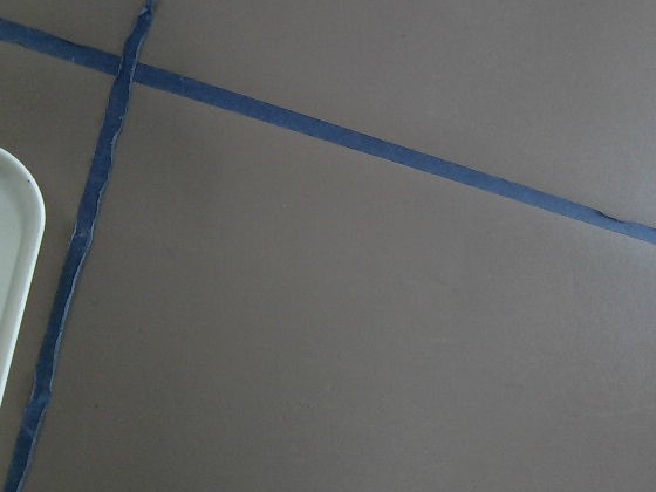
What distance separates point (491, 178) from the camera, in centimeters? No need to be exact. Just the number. 32
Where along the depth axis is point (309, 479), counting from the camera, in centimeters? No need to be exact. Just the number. 30
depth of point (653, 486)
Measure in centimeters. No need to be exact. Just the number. 36
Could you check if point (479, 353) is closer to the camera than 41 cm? Yes
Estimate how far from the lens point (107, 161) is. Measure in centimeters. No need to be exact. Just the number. 27
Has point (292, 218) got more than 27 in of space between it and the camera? No
